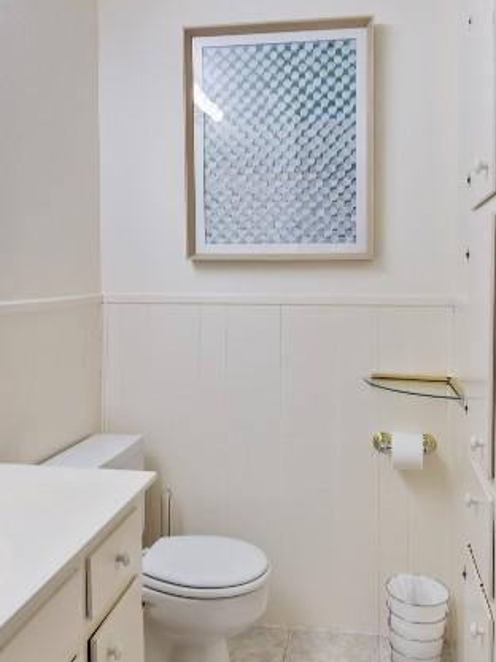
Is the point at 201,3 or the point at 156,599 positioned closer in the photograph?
the point at 156,599

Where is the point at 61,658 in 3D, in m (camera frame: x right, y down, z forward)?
(-0.32, 0.55, 1.22)

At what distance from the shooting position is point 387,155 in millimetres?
2591

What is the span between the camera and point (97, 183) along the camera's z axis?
9.02ft

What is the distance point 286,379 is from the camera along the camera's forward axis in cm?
265

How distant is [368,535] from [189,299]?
1.05 m

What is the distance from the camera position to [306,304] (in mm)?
2634

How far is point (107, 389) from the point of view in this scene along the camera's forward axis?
2.78 m

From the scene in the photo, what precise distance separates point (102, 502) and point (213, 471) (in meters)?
1.23

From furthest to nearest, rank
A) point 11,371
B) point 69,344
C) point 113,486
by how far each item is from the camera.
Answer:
1. point 69,344
2. point 11,371
3. point 113,486

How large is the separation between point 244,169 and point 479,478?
135cm

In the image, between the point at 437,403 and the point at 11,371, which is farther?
the point at 437,403

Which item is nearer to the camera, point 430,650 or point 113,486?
point 113,486

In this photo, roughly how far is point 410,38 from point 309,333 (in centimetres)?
101

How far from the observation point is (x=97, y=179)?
2.75m

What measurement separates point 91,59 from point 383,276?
1.25m

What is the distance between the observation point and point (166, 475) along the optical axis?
108 inches

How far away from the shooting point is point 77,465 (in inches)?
88.1

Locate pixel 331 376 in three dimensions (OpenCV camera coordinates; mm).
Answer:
(290, 162, 2621)

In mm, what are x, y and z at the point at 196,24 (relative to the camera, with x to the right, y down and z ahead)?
(-177, -1028, 2697)

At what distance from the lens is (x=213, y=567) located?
7.09 ft

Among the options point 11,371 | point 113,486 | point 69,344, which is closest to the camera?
point 113,486

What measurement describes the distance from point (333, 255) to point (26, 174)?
102cm
